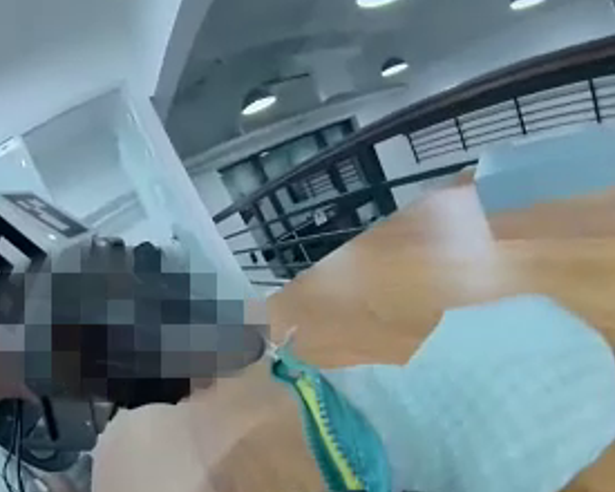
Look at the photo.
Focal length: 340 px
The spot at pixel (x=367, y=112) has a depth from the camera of 716.2cm.
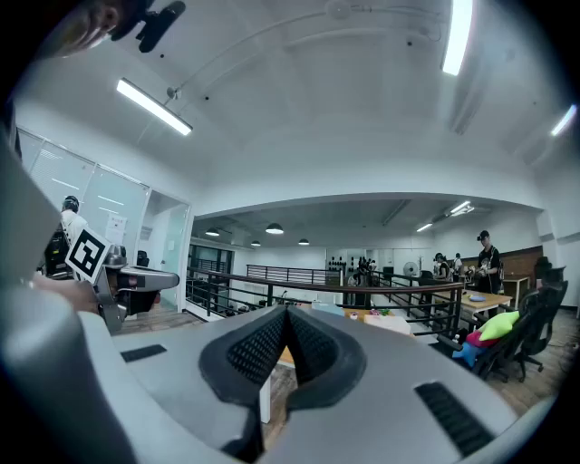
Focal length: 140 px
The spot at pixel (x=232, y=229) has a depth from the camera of 577.6cm.
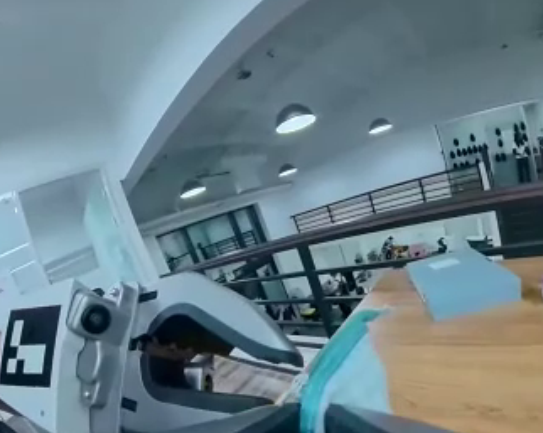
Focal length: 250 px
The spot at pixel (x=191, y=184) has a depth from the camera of 487.3cm.
